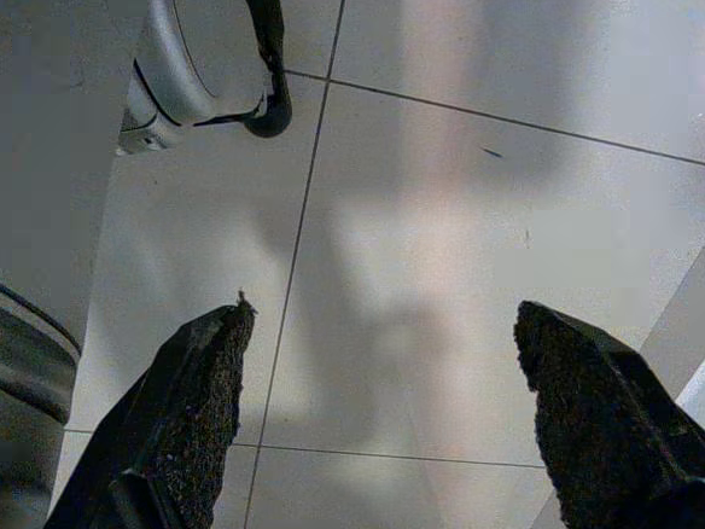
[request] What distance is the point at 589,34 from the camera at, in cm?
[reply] 56.2
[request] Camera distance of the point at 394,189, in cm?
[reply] 60.6
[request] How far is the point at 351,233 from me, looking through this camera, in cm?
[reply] 62.1
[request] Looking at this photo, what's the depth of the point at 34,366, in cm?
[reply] 10.4
